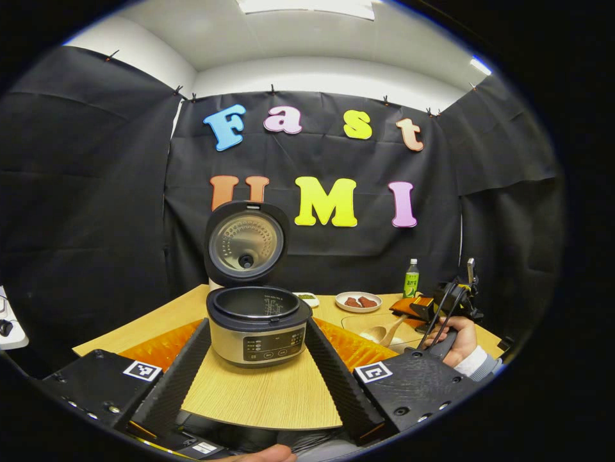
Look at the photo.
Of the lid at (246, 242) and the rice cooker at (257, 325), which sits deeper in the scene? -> lid
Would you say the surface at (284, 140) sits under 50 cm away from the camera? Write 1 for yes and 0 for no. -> 0
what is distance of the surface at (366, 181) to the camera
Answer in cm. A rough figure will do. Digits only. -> 104
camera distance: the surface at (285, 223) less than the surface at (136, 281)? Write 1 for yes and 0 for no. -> 1
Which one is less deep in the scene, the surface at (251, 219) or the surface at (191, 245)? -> surface at (251, 219)
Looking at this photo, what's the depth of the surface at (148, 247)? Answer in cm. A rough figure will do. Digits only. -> 77
